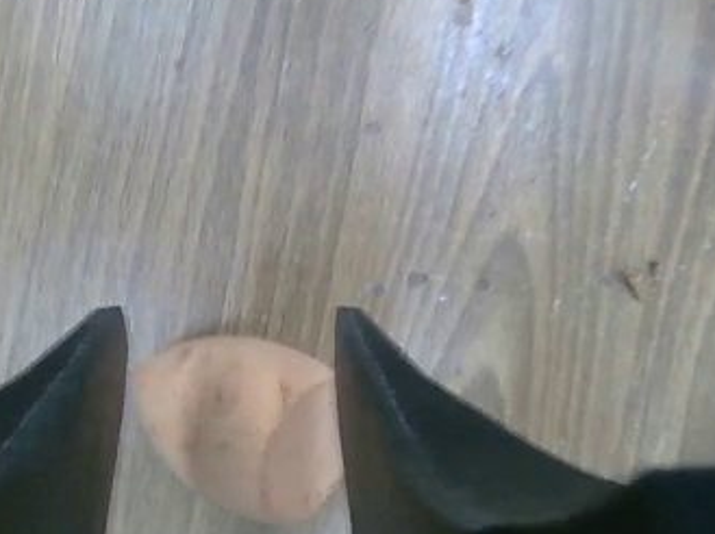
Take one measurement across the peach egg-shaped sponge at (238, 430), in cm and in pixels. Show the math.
True size ≈ 4.0 cm
Edges: (229, 337), (248, 518)
Apparent size = √((248 - 229)² + (518 - 337)²) = 182 px
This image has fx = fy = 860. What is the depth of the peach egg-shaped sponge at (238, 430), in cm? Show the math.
Depth = focal length × true size / apparent size = 860 × 4.0 / 182 = 18.9 cm
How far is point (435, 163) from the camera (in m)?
0.219
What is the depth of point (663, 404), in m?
0.214
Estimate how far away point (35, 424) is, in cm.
9.4
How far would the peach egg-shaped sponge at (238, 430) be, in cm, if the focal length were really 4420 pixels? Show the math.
Depth = focal length × true size / apparent size = 4420 × 4.0 / 182 = 97.1 cm
